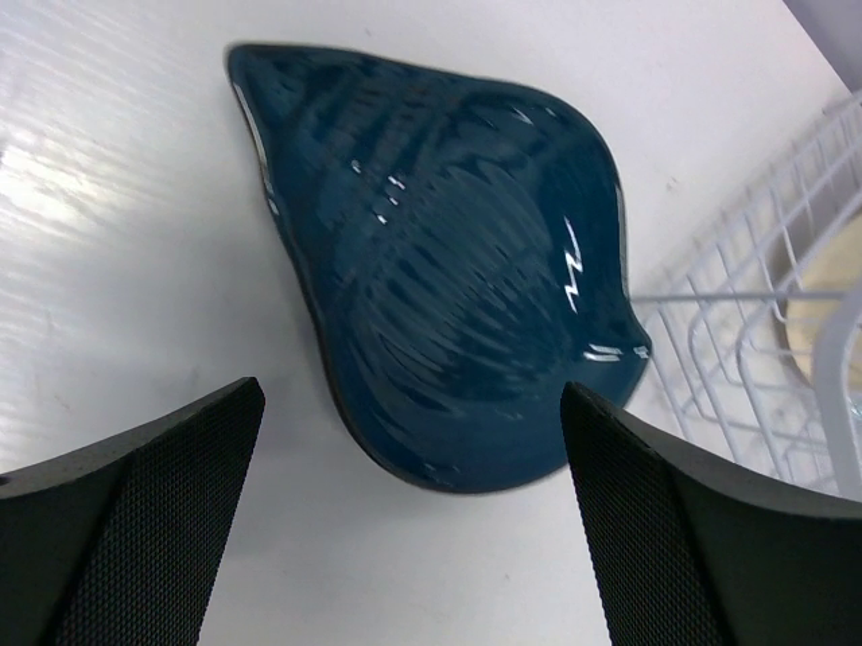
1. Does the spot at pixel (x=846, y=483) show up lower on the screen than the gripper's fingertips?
yes
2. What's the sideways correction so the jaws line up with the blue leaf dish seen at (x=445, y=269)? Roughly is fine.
1 cm to the right
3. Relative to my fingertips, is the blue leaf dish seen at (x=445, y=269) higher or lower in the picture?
higher
